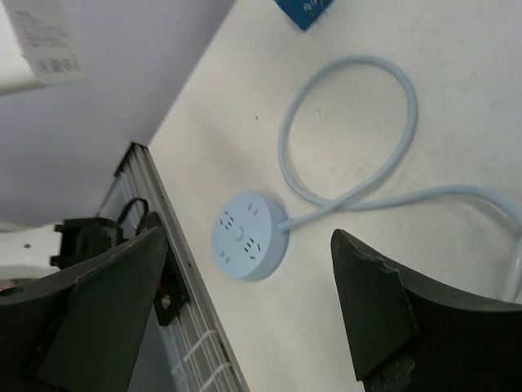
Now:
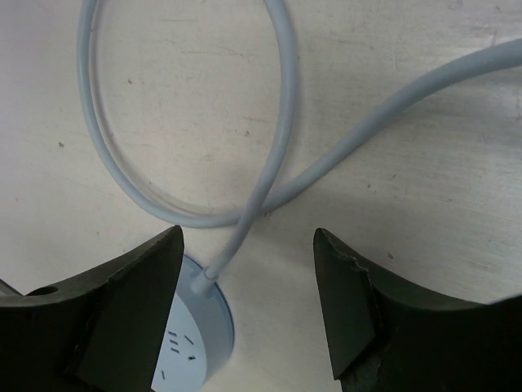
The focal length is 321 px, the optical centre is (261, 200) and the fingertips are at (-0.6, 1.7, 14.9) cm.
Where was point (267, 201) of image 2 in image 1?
[345, 205]
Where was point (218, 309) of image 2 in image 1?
[282, 245]
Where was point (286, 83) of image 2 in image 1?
[393, 158]
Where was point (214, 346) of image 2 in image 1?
[267, 260]
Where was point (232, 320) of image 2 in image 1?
[283, 256]
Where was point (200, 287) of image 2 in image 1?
[282, 227]
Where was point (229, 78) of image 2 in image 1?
[369, 140]
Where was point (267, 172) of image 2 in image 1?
[354, 191]
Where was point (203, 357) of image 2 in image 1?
[259, 260]
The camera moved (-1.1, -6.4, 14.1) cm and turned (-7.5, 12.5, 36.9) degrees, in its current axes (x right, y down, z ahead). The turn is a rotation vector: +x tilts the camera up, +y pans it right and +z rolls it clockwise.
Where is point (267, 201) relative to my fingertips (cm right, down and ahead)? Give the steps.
In image 1: (345, 205)
Lens distortion: small
Without the rotation = (345, 205) rotated by (7.5, -12.5, -36.9) degrees = (252, 137)
Disparity in y = 137 − 201 = -64 px
Pixels from centre = 137 − 200 = -63 px
Depth = (focal length × move down − pixels from centre × move ahead) ÷ disparity = (321 × (-6.4) − (-63) × 14.1) ÷ (-64) = (-2054.4 − (-888.3)) ÷ (-64) = -1166.1 ÷ (-64) = 18.2 cm
Right of the camera = (x − centre x) × depth ÷ focal length = (267 − 261) × 18.2 ÷ 321 = 0.3 cm
Down from the camera = (y − centre y) × depth ÷ focal length = (201 − 200) × 18.2 ÷ 321 = 0.1 cm
From the fingertips = (right, down, depth) − fingertips = (0.3, 0.1, 18.2) − (-0.6, 1.7, 14.9) = (0.9, -1.6, 3.3) cm
Between the fingers? no
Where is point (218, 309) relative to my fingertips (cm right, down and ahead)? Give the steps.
In image 1: (282, 245)
Lens distortion: small
Without the rotation = (282, 245) rotated by (7.5, -12.5, -36.9) degrees = (226, 206)
Disparity in y = 206 − 309 = -103 px
Pixels from centre = 206 − 200 = 6 px
Depth = (focal length × move down − pixels from centre × move ahead) ÷ disparity = (321 × (-6.4) − 6 × 14.1) ÷ (-103) = (-2054.4 − 84.6) ÷ (-103) = -2139 ÷ (-103) = 20.8 cm
Right of the camera = (x − centre x) × depth ÷ focal length = (218 − 261) × 20.8 ÷ 321 = -2.8 cm
Down from the camera = (y − centre y) × depth ÷ focal length = (309 − 200) × 20.8 ÷ 321 = 7.1 cm
From the fingertips = (right, down, depth) − fingertips = (-2.8, 7.1, 20.8) − (-0.6, 1.7, 14.9) = (-2.2, 5.4, 5.9) cm
Between the fingers? no
